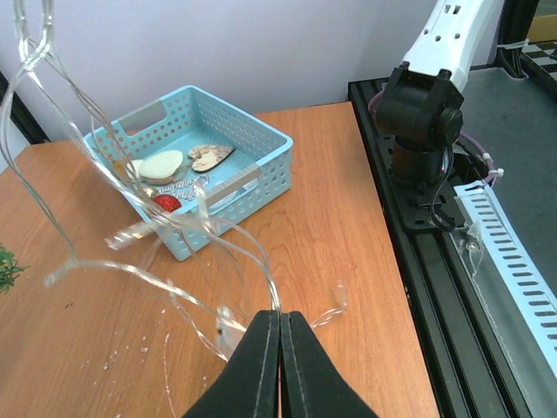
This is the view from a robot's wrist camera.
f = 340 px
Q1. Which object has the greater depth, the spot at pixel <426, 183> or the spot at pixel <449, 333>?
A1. The spot at pixel <426, 183>

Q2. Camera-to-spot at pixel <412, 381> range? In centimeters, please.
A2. About 29.8cm

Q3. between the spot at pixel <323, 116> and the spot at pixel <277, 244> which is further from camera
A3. The spot at pixel <323, 116>

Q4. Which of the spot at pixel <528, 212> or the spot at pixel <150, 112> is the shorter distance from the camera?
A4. The spot at pixel <528, 212>

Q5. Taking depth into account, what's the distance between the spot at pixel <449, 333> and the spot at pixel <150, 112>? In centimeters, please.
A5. About 55.1cm

